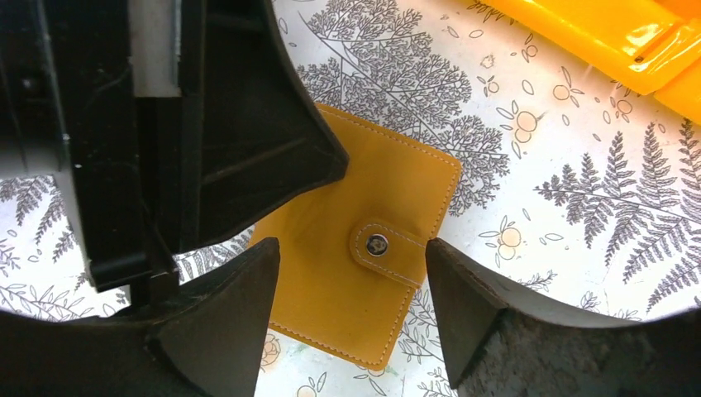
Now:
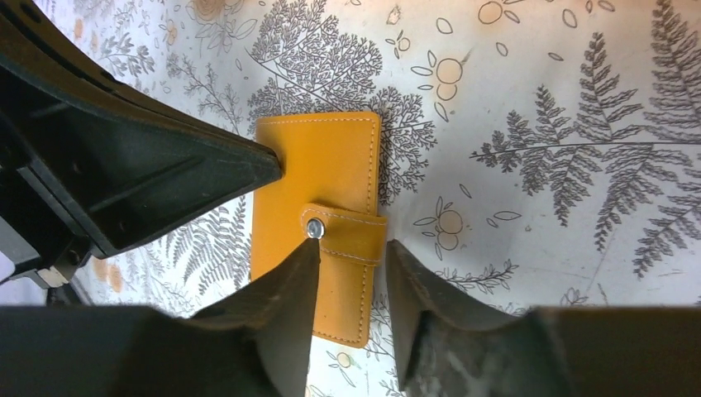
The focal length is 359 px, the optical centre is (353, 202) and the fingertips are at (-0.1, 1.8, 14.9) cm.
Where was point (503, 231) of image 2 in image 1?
[550, 248]
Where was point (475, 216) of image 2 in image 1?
[531, 234]
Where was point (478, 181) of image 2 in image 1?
[536, 209]
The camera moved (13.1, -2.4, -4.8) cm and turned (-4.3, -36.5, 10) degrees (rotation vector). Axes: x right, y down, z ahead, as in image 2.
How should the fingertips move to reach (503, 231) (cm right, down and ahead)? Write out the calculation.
Match in image 1: (550, 248)
Lens distortion: small
Corrected for the turn = (550, 248) rotated by (4.3, 36.5, -10) degrees = (1139, 147)
Disparity in x = 1139 - 503 = 636 px
Pixels from centre = 1139 - 353 = 786 px
Depth = (focal length * move right - pixels from centre * move ahead) / disparity = (359 * 13.1 - 786 * (-4.8)) / 636 = (4702.9 - (-3772.8)) / 636 = 8475.7 / 636 = 13.3 cm
Right of the camera = (x - centre x) * depth / focal length = (503 - 353) * 13.3 / 359 = 5.6 cm
Down from the camera = (y - centre y) * depth / focal length = (231 - 202) * 13.3 / 359 = 1.1 cm
Offset = (right, down, depth) - fingertips = (5.6, 1.1, 13.3) - (-0.1, 1.8, 14.9) = (5.7, -0.7, -1.6) cm
Between the fingers? no
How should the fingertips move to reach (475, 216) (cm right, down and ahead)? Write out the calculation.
Match in image 1: (531, 234)
Lens distortion: small
Corrected for the turn = (531, 234) rotated by (4.3, 36.5, -10) degrees = (1056, 128)
Disparity in x = 1056 - 475 = 581 px
Pixels from centre = 1056 - 353 = 703 px
Depth = (focal length * move right - pixels from centre * move ahead) / disparity = (359 * 13.1 - 703 * (-4.8)) / 581 = (4702.9 - (-3374.4)) / 581 = 8077.3 / 581 = 13.9 cm
Right of the camera = (x - centre x) * depth / focal length = (475 - 353) * 13.9 / 359 = 4.7 cm
Down from the camera = (y - centre y) * depth / focal length = (216 - 202) * 13.9 / 359 = 0.5 cm
Offset = (right, down, depth) - fingertips = (4.7, 0.5, 13.9) - (-0.1, 1.8, 14.9) = (4.8, -1.3, -1.0) cm
Between the fingers? maybe
